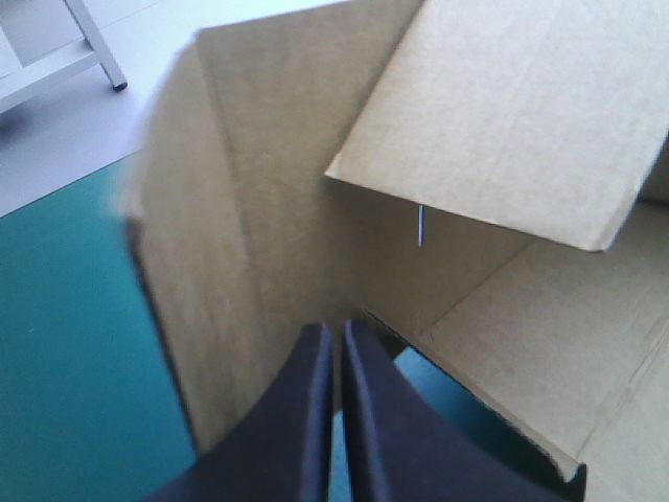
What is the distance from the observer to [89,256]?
0.43m

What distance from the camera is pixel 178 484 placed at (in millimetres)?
61

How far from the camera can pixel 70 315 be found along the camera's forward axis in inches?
15.99

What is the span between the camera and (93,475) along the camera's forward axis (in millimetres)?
343

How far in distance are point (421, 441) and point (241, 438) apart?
0.98 inches

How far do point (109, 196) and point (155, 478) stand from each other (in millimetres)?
243

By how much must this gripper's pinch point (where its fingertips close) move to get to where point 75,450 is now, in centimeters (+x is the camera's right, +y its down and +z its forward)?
(-17.3, 12.1, 23.3)

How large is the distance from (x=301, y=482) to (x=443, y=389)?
0.32 metres

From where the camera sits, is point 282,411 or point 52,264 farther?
point 52,264

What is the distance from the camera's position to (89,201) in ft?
1.52

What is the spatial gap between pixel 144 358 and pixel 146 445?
0.06 m

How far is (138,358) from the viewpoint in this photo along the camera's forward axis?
1.251ft

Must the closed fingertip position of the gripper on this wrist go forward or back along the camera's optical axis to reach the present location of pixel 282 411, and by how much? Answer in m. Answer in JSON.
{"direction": "back", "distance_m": 0.040}

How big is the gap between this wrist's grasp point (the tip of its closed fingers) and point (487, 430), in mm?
263

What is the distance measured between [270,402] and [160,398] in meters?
0.32

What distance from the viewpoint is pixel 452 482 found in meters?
0.06

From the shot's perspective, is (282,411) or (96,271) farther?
(96,271)

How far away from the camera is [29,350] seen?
394 millimetres

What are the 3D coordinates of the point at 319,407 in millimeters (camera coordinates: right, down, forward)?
(-2, 30, 86)

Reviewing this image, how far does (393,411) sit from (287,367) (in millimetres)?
23

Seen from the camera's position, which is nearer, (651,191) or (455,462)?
(455,462)

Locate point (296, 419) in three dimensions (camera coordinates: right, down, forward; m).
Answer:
(-0.005, 0.029, 0.077)

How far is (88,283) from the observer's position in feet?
1.38

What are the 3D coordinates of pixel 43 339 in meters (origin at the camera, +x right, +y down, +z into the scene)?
(-0.218, 0.087, 0.398)

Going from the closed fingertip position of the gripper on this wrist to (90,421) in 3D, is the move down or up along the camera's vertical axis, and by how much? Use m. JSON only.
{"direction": "down", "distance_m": 0.105}
